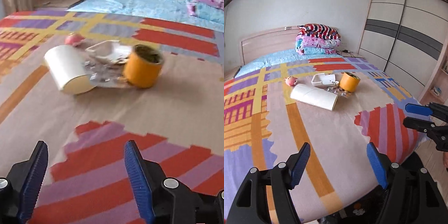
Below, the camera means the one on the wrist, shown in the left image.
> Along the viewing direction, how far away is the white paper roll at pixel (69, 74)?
approximately 0.237 m
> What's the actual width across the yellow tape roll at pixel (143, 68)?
approximately 0.043 m
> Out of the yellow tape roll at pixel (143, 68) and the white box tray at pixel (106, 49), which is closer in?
the yellow tape roll
